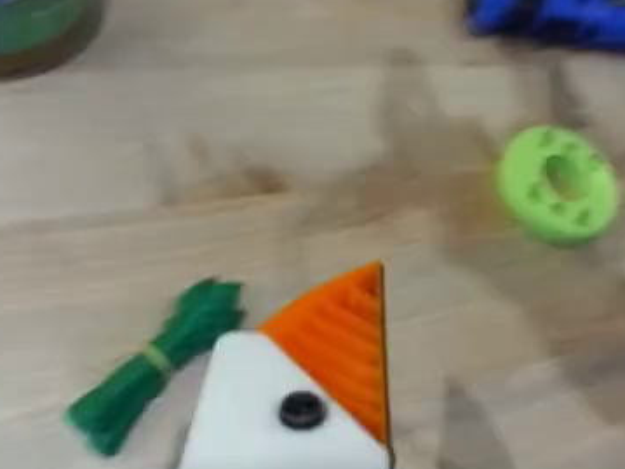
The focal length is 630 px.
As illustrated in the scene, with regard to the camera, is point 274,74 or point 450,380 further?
point 274,74

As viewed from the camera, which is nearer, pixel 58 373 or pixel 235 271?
pixel 58 373

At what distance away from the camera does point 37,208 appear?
1.137 ft

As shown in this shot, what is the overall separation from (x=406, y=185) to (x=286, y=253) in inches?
3.79

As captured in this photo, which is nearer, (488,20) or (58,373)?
(58,373)

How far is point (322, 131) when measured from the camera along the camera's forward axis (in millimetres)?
413

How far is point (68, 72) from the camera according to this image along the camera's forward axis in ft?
1.267

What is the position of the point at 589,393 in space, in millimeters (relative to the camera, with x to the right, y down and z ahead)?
(173, 99, 378)

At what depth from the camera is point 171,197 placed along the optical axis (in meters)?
0.367

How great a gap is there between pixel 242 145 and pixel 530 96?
230mm

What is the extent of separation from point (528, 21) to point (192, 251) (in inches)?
12.35

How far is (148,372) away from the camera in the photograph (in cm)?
30.2

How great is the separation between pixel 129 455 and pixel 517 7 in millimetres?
400

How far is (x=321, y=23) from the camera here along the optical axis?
0.453m

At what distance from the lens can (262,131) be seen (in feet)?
1.315

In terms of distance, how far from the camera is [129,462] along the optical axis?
30.6 cm

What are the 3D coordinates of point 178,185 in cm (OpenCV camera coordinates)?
(-7.5, -2.7, 37.1)

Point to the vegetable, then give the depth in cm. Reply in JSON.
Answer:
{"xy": [154, 367], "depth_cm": 30.3}
